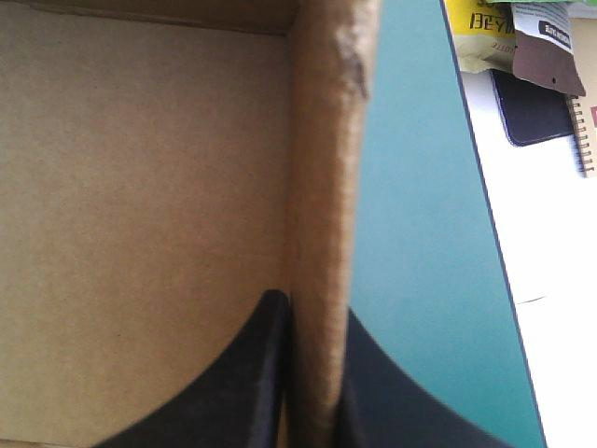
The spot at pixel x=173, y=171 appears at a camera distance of 16.1 centimetres.
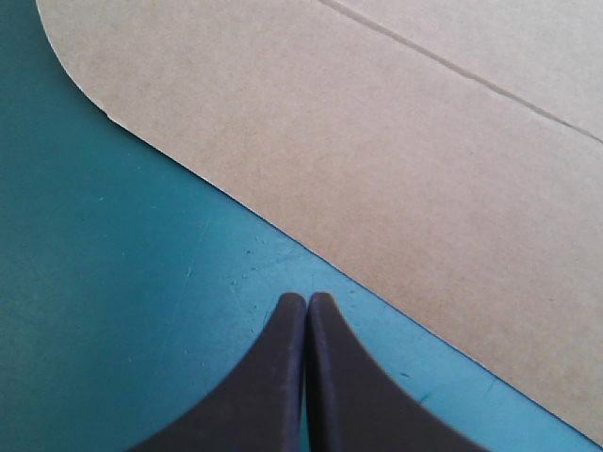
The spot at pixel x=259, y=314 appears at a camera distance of 19.8 centimetres.
